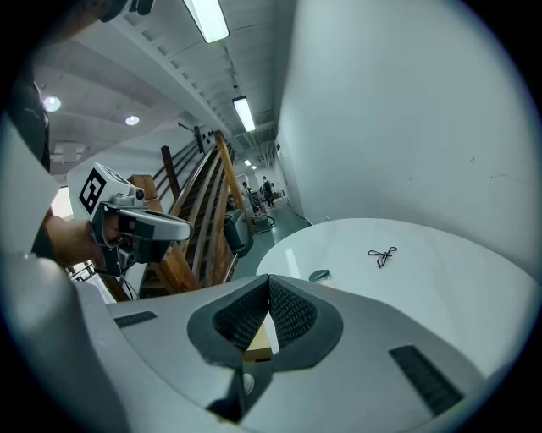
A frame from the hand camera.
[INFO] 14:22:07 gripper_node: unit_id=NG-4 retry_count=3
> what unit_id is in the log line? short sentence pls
The unit_id is NG-4.
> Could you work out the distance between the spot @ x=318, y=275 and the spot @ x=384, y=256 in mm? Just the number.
192
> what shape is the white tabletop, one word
Round
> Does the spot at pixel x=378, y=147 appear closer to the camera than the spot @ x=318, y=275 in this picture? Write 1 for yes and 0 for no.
0
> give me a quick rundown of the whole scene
Wrist-style fisheye view over a gripper with dark textured fingers, facing a white table with a small dark cable and a small dark green object on it. A second handheld gripper with a square black-and-white marker is on the left, near a wooden staircase. A long white-walled corridor with lit ceiling lights runs into the background.
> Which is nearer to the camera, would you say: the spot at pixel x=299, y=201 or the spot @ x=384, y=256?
spot @ x=384, y=256
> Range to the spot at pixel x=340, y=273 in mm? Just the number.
289
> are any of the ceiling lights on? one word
Yes
